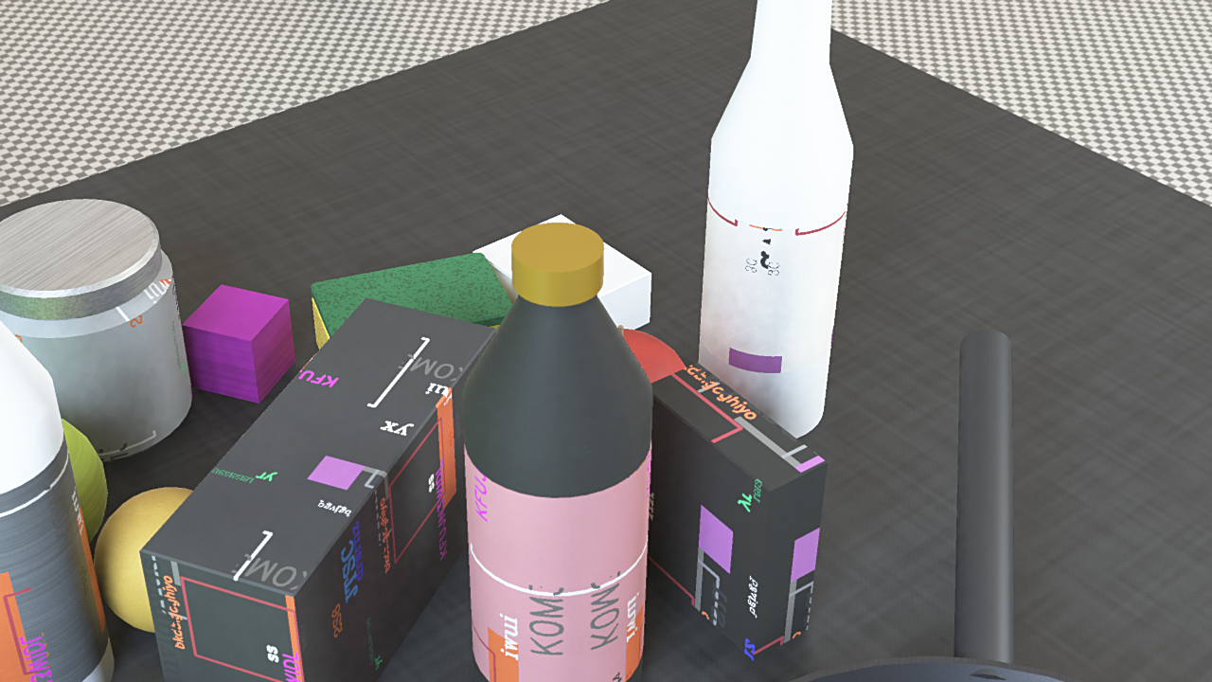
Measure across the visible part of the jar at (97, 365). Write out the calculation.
Real size ≈ 11.8 cm
Opposite edges: (71, 200), (113, 462)
Apparent size = √((113 - 71)² + (462 - 200)²) = 265 px
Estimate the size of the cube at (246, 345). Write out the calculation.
Real size ≈ 5.5 cm
Opposite edges: (182, 331), (293, 355)
Apparent size = √((293 - 182)² + (355 - 331)²) = 114 px
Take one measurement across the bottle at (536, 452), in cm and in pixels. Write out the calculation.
Real size ≈ 6.3 cm
Opposite edges: (465, 452), (650, 452)
Apparent size = 650 - 465 = 185 px
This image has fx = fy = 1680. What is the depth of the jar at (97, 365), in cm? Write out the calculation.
Depth = focal length × real size / apparent size = 1680 × 11.8 / 265 = 74.8 cm
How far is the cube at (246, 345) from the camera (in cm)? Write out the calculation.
Depth = focal length × real size / apparent size = 1680 × 5.5 / 114 = 81.1 cm
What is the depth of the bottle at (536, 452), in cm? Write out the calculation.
Depth = focal length × real size / apparent size = 1680 × 6.3 / 185 = 57.2 cm
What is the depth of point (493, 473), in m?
0.563
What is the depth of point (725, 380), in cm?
75.6
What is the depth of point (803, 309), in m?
0.728
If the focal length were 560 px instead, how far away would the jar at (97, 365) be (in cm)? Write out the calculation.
Depth = focal length × real size / apparent size = 560 × 11.8 / 265 = 24.9 cm
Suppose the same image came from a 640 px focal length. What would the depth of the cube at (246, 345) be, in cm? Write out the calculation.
Depth = focal length × real size / apparent size = 640 × 5.5 / 114 = 30.9 cm
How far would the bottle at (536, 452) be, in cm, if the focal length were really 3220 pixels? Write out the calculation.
Depth = focal length × real size / apparent size = 3220 × 6.3 / 185 = 109.7 cm
